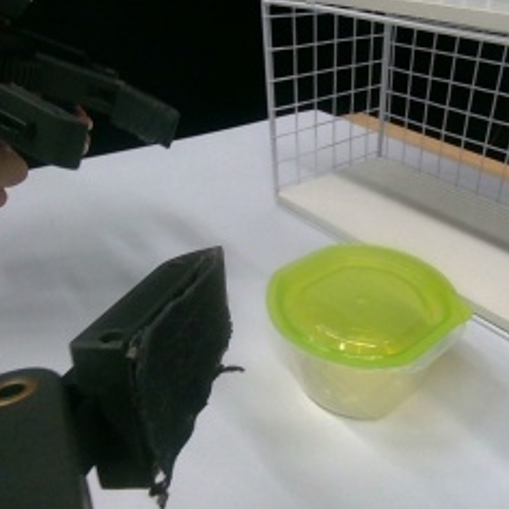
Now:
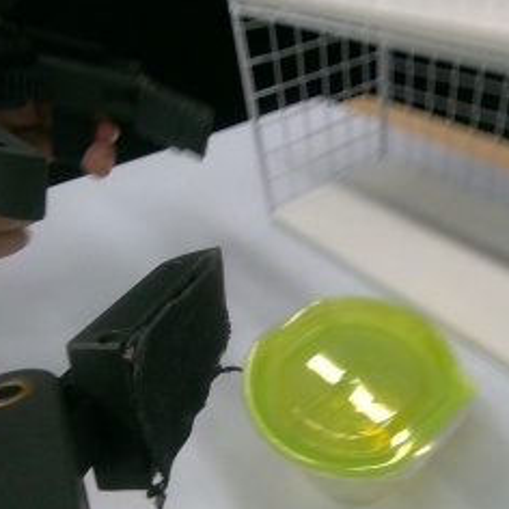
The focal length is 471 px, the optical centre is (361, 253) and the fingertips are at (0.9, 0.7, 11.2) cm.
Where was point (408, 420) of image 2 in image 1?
[413, 333]
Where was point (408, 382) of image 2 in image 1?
[412, 309]
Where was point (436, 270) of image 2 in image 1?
[430, 245]
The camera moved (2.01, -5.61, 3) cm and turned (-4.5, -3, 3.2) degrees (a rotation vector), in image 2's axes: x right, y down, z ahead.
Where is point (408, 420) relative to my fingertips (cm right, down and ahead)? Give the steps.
Match in image 1: (413, 333)
Lens distortion: small
With the camera's turn undone = (413, 333) rotated by (4.5, 3, -3.2) degrees = (441, 292)
Disparity in y = 292 - 420 = -128 px
Pixels from centre = 292 - 253 = 39 px
Depth = (focal length × move down - pixels from centre × move ahead) / disparity = (471 × (-5.61) - 39 × 3) / (-128) = (-2642.31 - 117) / (-128) = -2759.31 / (-128) = 21.6 cm
Right of the camera = (x - centre x) × depth / focal length = (408 - 361) × 21.6 / 471 = 2.2 cm
Down from the camera = (y - centre y) × depth / focal length = (420 - 253) × 21.6 / 471 = 7.7 cm
From the fingertips = (right, down, depth) - fingertips = (2.2, 7.7, 21.6) - (0.9, 0.7, 11.2) = (1.3, 7.0, 10.4) cm
Between the fingers? no
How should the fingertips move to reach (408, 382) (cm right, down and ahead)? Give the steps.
Match in image 1: (412, 309)
Lens distortion: small
With the camera's turn undone = (412, 309) rotated by (4.5, 3, -3.2) degrees = (439, 268)
Disparity in y = 268 - 382 = -114 px
Pixels from centre = 268 - 253 = 15 px
Depth = (focal length × move down - pixels from centre × move ahead) / disparity = (471 × (-5.61) - 15 × 3) / (-114) = (-2642.31 - 45) / (-114) = -2687.31 / (-114) = 23.6 cm
Right of the camera = (x - centre x) × depth / focal length = (408 - 361) × 23.6 / 471 = 2.4 cm
Down from the camera = (y - centre y) × depth / focal length = (382 - 253) × 23.6 / 471 = 6.5 cm
From the fingertips = (right, down, depth) - fingertips = (2.4, 6.5, 23.6) - (0.9, 0.7, 11.2) = (1.5, 5.8, 12.4) cm
Between the fingers? no
